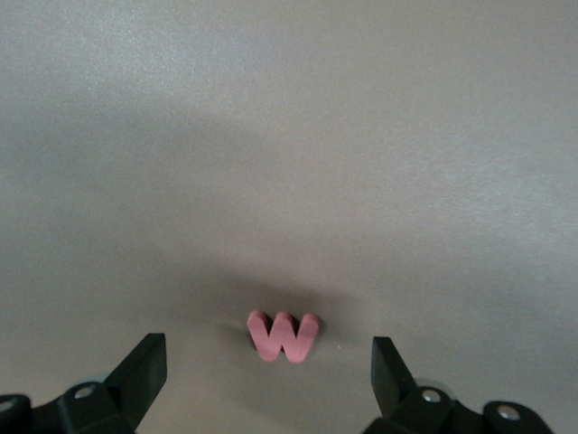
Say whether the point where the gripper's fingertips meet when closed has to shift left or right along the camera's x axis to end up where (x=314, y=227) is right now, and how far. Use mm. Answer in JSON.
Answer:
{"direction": "right", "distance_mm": 22}

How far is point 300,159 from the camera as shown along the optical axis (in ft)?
0.557

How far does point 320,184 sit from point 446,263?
0.075 m

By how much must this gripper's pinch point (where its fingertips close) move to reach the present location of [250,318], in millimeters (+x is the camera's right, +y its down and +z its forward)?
(-10, -13, 12)

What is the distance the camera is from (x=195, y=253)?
0.588ft

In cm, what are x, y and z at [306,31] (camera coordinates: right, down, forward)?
(0.7, -8.7, 16.0)

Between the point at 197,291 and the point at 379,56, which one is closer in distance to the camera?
the point at 379,56

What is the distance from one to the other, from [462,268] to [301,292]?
82mm

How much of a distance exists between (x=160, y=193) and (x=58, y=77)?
7.3 cm

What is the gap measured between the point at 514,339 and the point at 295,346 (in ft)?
0.372

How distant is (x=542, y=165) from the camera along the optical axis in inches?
6.53

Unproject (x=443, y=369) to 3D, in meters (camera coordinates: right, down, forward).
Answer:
(0.080, 0.078, 0.184)

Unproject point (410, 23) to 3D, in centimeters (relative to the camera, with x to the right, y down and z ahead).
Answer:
(5.4, -9.0, 15.8)

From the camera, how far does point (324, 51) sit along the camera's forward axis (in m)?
0.162

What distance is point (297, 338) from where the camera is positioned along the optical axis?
0.578 feet

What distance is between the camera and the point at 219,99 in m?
0.167

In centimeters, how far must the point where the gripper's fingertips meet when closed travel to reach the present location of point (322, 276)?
4.5

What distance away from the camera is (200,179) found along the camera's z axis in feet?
0.568

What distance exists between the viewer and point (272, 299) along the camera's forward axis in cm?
18.1

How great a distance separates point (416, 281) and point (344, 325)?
43mm

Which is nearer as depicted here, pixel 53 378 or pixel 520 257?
pixel 520 257

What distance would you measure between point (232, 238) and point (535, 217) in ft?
0.490

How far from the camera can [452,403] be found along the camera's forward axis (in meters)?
0.102

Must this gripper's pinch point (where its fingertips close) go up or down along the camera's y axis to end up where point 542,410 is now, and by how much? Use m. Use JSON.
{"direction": "down", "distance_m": 0.038}
